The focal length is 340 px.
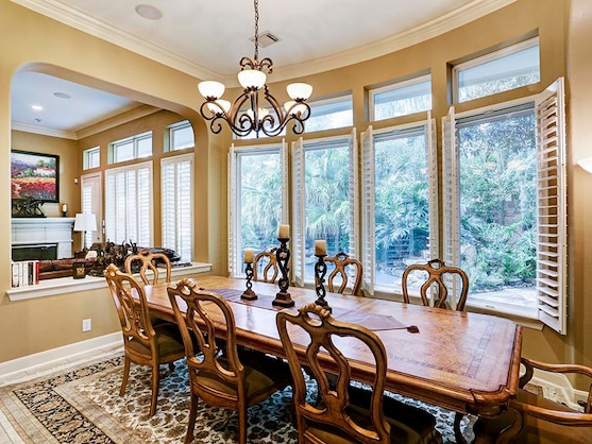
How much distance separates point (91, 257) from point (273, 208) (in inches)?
102

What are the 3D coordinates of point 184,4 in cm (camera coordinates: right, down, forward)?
(-104, -204, 322)

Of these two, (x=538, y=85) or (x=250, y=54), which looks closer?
(x=538, y=85)

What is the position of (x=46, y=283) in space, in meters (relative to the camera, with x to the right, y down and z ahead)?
(-2.57, 0.63, 3.57)

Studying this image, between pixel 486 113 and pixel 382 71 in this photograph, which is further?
pixel 382 71

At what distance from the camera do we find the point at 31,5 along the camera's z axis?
10.5 feet

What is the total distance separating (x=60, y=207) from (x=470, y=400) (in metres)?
8.99

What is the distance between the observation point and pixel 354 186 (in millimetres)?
3992

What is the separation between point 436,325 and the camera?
206 centimetres

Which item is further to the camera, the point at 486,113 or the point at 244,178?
the point at 244,178

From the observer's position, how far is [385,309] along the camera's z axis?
243 cm

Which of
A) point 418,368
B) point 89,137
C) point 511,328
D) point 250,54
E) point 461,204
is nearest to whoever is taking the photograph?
point 418,368

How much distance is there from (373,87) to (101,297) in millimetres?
4002

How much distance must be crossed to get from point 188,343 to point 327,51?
3.61 m

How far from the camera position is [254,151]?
4867mm

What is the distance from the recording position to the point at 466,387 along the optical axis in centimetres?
130

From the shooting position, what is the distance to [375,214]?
155 inches

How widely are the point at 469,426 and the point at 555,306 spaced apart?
118 cm

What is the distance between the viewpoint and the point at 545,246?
279 centimetres

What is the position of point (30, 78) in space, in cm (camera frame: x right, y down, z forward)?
(-379, -206, 496)

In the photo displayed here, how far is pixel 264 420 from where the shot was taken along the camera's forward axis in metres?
2.46

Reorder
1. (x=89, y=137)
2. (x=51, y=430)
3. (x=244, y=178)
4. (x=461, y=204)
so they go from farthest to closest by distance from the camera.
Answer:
(x=89, y=137), (x=244, y=178), (x=461, y=204), (x=51, y=430)

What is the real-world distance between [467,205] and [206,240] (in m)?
3.42
